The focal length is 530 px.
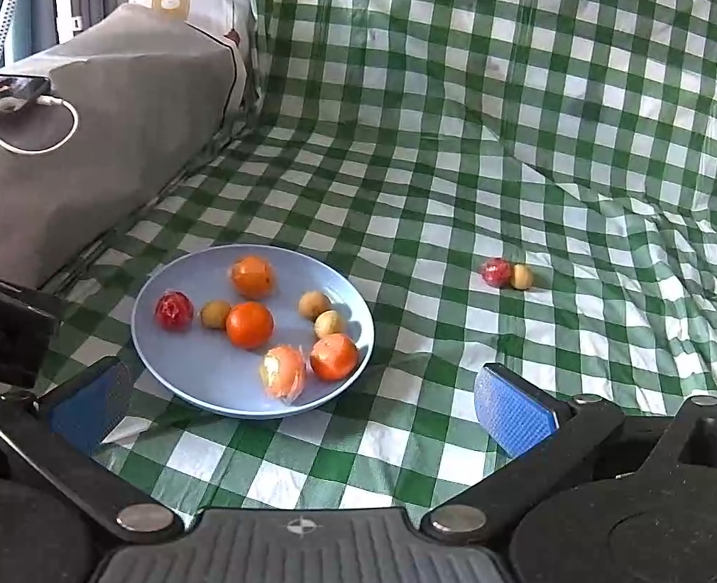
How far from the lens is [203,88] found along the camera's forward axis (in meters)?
0.583

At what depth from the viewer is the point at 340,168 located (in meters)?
0.676

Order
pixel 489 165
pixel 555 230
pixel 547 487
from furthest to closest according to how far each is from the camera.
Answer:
pixel 489 165 → pixel 555 230 → pixel 547 487

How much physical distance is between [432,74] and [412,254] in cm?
30.2

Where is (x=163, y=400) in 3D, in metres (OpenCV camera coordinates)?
(-0.142, 0.083, 0.369)

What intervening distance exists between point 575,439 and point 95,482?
7.3 cm

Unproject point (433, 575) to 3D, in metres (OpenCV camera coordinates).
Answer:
(0.009, 0.031, 0.052)

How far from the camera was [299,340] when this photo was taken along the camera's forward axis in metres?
0.436

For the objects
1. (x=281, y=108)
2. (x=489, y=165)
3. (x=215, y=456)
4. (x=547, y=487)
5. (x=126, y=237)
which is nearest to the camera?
(x=547, y=487)

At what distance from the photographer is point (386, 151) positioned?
0.719 metres

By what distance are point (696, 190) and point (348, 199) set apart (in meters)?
0.533

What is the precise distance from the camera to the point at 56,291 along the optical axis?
0.415m

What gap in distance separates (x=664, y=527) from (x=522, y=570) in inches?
0.81

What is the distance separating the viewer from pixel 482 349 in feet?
1.527

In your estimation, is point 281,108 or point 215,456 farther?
point 281,108

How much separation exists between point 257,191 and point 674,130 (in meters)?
0.606

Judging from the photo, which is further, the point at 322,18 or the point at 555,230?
the point at 322,18

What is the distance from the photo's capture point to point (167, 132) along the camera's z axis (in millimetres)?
534

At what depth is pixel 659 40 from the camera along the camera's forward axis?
618mm

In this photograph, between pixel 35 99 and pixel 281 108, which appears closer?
pixel 35 99

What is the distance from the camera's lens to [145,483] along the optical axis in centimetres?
32.3

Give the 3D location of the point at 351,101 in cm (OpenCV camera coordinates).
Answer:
(-0.8, -27.5, 73.6)

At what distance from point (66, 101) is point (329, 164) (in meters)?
0.368
